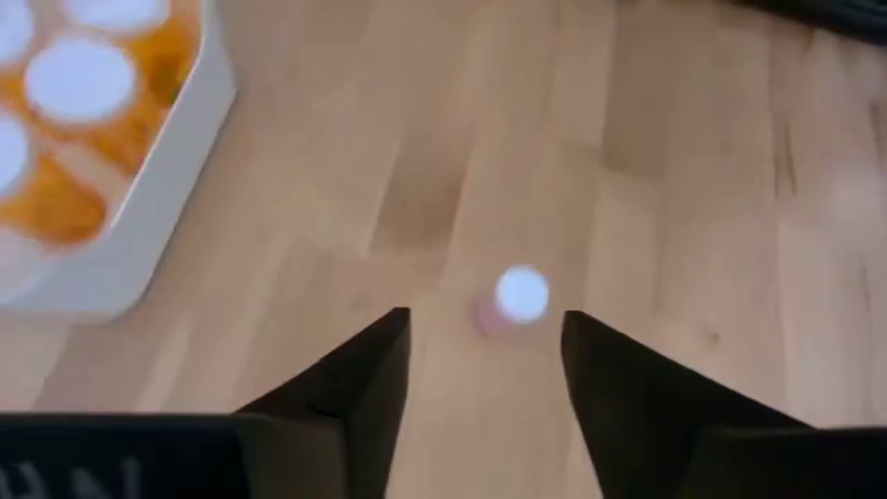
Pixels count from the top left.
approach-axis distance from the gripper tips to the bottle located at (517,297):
10.1 cm
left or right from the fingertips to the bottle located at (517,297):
right
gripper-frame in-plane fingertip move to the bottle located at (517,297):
right: 2.3 cm, down: 3.9 cm
